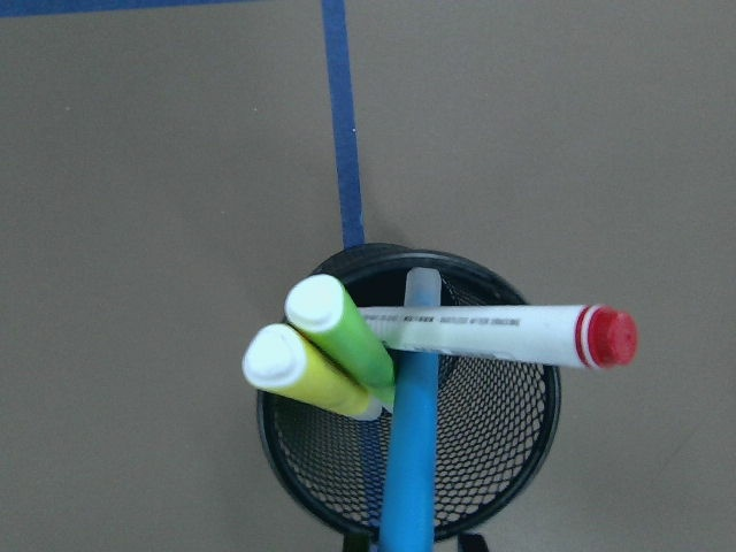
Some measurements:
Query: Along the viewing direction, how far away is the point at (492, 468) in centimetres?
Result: 17.6 cm
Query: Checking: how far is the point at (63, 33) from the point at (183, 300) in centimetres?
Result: 12.4 cm
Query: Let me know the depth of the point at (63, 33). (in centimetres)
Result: 22.4 cm
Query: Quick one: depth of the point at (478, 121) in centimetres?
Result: 24.3 cm
